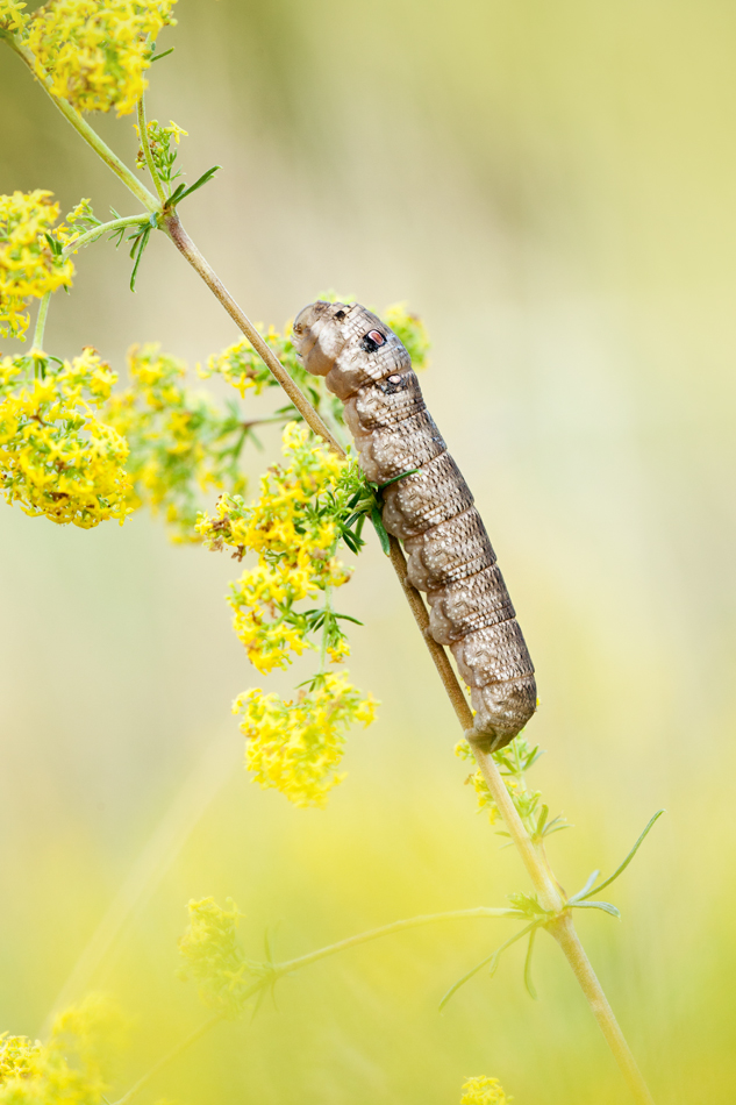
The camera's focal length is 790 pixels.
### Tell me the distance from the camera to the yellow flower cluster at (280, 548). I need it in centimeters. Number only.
8.9

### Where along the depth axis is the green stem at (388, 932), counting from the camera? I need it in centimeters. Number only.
8.2

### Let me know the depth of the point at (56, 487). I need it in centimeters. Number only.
8.5

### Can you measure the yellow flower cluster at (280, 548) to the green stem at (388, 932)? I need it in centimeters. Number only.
4.2

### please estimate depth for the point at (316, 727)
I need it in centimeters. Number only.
9.0

